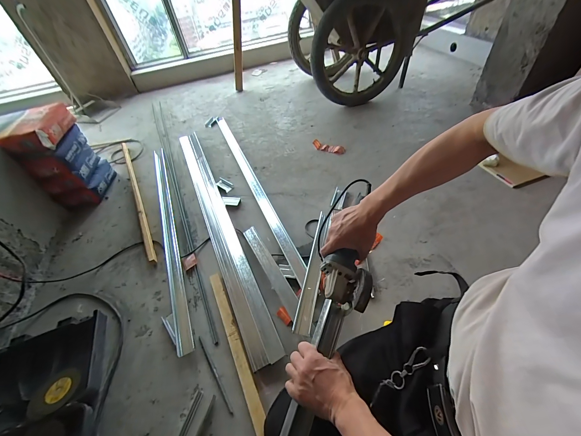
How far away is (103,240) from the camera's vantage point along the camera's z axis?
105.2cm

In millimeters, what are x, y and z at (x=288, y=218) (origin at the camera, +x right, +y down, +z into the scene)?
(-7, 2, 1067)

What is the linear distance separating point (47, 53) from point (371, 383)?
2.520 metres

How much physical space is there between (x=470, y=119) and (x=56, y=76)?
2501 millimetres

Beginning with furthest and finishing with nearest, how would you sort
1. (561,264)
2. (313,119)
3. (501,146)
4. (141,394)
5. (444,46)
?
(444,46)
(313,119)
(141,394)
(501,146)
(561,264)

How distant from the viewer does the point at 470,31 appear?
1.819 m

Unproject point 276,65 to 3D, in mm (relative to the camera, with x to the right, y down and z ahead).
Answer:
(-122, -1320, 2205)

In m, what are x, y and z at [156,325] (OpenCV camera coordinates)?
(-0.423, 0.339, 0.805)

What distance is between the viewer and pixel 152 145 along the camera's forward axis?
4.847ft

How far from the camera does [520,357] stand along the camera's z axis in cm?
26.2

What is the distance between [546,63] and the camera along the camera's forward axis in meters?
1.093

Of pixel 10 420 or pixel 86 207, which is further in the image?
pixel 86 207

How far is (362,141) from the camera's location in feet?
4.349

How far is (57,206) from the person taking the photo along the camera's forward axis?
3.714ft

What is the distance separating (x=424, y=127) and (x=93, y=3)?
2.128 meters

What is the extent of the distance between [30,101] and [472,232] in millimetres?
2949

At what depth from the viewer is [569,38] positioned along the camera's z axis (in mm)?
1020

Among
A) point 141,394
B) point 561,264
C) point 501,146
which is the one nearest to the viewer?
point 561,264

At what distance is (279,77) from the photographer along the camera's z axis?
6.649 ft

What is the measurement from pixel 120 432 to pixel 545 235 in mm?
935

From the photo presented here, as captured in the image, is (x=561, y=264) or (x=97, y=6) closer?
(x=561, y=264)

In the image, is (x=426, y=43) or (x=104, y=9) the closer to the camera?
(x=104, y=9)

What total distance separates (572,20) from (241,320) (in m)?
1.663
